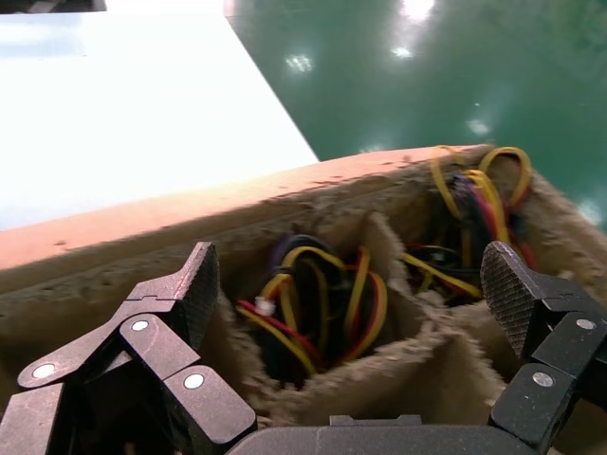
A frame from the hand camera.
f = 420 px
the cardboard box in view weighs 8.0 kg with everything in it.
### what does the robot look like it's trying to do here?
it seems to be reaching into a divided box to pick up a bundle of wires.

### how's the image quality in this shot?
a bit blurry, with an overexposed white area

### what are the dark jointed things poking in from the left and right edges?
they're the fingers of the gripper.

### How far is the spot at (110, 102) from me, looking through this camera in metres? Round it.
0.64 m.

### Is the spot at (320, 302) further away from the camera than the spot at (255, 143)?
No.

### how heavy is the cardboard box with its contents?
8.0 kg

